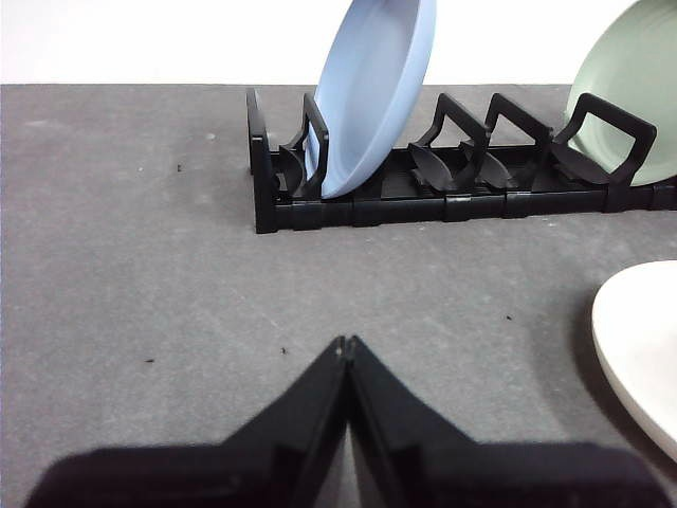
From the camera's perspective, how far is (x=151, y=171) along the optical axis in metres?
0.453

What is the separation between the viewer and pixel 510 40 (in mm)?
752

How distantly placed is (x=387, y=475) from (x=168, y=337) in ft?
0.781

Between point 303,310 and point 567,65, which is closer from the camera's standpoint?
point 303,310

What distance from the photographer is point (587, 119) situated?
1.669 feet

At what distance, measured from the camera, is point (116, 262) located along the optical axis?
1.105 feet

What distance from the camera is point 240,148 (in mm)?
510

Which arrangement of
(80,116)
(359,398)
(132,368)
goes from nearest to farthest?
(359,398) → (132,368) → (80,116)

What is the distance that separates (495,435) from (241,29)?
61.8cm

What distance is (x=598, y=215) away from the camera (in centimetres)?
43.6

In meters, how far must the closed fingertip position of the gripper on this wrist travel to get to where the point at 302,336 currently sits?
0.161

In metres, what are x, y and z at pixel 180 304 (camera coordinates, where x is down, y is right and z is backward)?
(0.031, -0.106, -0.306)

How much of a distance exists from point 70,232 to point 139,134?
195 mm

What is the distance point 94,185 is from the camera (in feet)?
1.386

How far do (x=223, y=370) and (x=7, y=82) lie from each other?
60.7 centimetres

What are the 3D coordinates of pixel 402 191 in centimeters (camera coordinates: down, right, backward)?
(-5.9, 5.2, -44.5)

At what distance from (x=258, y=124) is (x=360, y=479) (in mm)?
299

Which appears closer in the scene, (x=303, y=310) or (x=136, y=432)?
(x=136, y=432)

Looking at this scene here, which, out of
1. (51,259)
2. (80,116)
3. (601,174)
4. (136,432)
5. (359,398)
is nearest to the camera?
(359,398)

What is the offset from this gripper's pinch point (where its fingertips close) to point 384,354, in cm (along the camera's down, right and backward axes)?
(3.2, 2.3, -15.0)

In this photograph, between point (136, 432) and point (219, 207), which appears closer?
point (136, 432)

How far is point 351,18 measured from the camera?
1.423ft

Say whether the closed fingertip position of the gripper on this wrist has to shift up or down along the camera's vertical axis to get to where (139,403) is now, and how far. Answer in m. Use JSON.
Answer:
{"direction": "down", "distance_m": 0.049}

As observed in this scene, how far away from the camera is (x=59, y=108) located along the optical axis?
1.866 feet

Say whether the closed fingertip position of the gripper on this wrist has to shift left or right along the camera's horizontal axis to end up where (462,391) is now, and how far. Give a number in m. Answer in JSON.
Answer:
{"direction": "right", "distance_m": 0.064}

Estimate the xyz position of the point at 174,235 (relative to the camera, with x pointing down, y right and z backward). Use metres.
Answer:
(-0.015, -0.132, -0.369)

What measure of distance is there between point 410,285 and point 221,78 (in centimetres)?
50.0
